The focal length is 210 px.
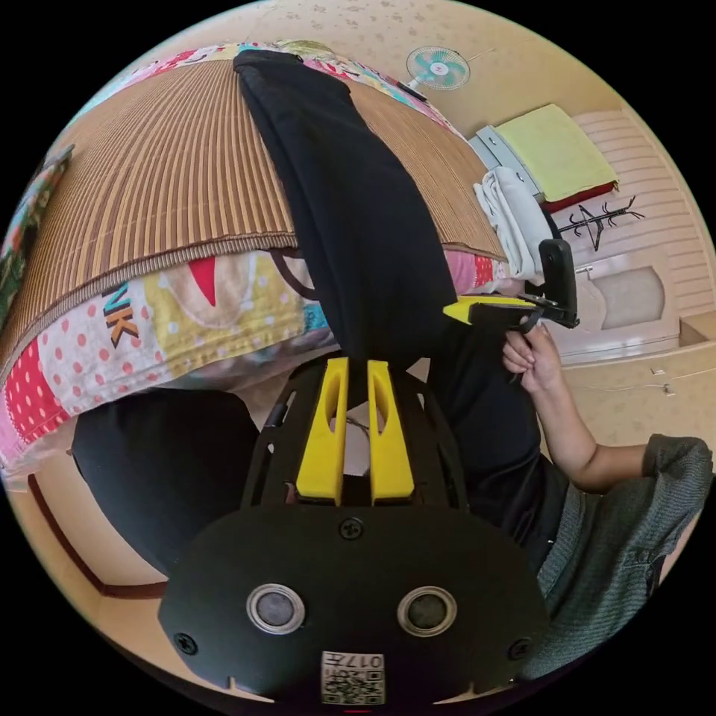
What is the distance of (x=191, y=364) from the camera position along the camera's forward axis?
0.414 ft

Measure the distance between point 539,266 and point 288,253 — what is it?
62.9cm

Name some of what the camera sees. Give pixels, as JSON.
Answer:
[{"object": "coat rack", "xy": [596, 220]}, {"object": "wall fan", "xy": [438, 67]}, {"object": "black pants", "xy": [351, 208]}, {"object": "patchwork quilt", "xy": [149, 321]}, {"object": "bamboo mat", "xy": [164, 171]}]

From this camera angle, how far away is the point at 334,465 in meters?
0.067

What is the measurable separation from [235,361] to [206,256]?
0.086 meters

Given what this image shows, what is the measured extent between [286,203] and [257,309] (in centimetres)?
9.5

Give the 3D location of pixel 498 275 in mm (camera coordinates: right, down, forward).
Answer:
(326, -213, 411)

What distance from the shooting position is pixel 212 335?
0.128m

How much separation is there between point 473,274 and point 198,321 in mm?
408

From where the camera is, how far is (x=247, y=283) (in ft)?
0.429

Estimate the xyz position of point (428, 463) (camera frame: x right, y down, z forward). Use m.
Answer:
(0.024, 0.035, 0.068)

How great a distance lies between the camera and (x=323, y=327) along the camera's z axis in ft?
0.629

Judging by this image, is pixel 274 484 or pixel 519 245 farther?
pixel 519 245

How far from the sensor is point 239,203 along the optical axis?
11.8cm

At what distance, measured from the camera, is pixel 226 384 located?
0.196 meters

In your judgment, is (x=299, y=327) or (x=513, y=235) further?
(x=513, y=235)

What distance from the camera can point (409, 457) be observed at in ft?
0.232

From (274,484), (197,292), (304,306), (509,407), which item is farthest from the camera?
(509,407)
